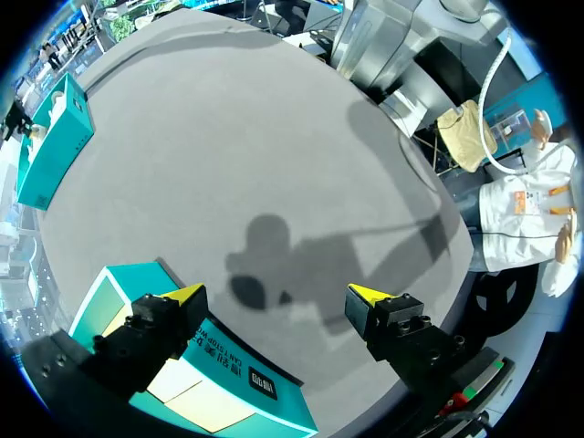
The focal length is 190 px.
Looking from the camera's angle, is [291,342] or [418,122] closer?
[291,342]

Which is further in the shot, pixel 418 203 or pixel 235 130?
pixel 418 203

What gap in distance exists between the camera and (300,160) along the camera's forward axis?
34.7cm

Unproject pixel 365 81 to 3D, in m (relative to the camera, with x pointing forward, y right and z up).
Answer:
(0.639, 0.349, 0.603)

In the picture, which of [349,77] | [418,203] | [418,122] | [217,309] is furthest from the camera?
[418,122]

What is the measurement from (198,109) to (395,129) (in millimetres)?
475

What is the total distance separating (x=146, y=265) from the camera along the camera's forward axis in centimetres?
23.7

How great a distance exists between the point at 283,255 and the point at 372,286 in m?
0.189

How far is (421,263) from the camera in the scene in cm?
36.2

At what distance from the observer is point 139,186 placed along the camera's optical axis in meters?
0.291

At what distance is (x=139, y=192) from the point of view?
0.949ft

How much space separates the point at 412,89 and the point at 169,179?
123.1 cm

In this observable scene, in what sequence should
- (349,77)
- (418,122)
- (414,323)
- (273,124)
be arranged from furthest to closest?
(418,122)
(349,77)
(273,124)
(414,323)

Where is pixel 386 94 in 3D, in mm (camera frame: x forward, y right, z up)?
(728, 506, 627)

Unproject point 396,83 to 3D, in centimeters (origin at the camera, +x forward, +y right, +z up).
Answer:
(77.0, 63.4, 77.7)

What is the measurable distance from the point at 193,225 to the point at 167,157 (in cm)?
14.9

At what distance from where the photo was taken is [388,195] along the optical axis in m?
0.368

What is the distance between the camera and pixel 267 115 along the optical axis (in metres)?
0.352

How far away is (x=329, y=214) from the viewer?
34.0cm

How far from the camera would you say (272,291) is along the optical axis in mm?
306

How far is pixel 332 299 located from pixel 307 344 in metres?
0.098

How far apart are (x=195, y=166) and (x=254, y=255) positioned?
0.190 meters

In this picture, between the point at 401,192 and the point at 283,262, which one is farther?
the point at 401,192
